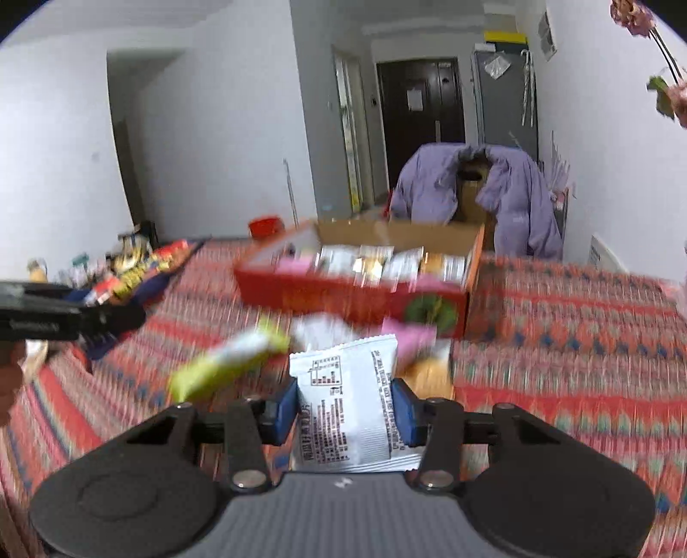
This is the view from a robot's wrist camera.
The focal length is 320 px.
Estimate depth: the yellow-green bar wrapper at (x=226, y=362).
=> 320 millimetres
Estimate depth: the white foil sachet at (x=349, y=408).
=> 129 millimetres
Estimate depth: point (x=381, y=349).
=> 154 millimetres
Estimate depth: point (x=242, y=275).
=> 433 millimetres
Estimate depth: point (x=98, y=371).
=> 356 millimetres
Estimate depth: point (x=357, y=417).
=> 126 millimetres
